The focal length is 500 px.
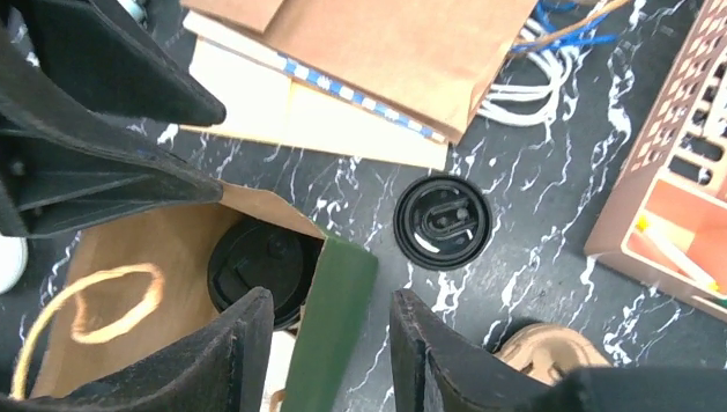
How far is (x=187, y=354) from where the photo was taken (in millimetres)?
90

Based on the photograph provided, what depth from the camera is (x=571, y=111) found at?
1.568ft

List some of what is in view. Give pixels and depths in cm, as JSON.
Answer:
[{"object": "loose black lid", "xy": [444, 220], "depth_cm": 44.8}]

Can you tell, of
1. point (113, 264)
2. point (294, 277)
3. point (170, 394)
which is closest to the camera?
point (170, 394)

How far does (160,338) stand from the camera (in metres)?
0.320

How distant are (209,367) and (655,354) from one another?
473mm

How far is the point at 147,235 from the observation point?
0.927 feet

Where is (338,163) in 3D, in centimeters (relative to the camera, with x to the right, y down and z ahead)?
(-2.5, -4.0, 49.3)

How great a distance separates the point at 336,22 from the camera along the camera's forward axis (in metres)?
0.469

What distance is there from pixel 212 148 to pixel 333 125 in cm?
12.6

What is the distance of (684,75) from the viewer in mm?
448

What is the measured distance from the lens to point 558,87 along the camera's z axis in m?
0.472

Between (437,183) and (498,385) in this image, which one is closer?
(498,385)

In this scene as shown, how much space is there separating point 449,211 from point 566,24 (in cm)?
21.3

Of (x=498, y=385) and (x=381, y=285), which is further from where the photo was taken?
(x=381, y=285)

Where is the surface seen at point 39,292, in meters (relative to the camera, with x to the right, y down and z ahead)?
(-0.337, 0.090, 0.506)

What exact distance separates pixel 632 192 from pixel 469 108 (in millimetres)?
149

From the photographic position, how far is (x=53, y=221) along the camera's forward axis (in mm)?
196
